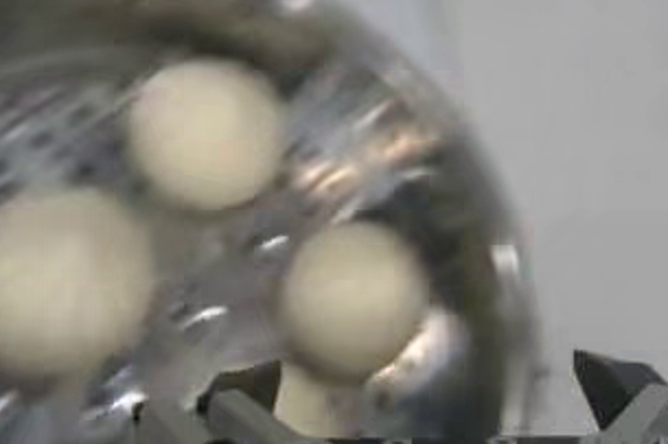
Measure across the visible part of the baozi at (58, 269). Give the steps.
Actual size ≈ 7.1 cm
Endpoints: (58, 189), (58, 375)
Size in the image = 375 - 189 = 186 px
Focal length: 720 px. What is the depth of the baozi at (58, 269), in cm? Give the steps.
Distance from the camera = focal length * actual size / size in the image = 720 * 7.1 / 186 = 27.5 cm
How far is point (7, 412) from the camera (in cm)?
28.1
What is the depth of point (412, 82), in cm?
38.2
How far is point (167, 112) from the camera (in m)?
0.316
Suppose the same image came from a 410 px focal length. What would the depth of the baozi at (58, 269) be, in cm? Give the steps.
Distance from the camera = focal length * actual size / size in the image = 410 * 7.1 / 186 = 15.7 cm
